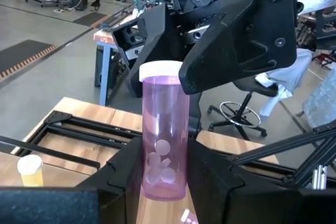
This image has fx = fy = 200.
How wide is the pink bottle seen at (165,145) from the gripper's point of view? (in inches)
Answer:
0.9 inches
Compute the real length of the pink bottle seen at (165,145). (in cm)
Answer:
6.5 centimeters
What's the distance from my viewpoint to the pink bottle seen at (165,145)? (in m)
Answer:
0.096 meters
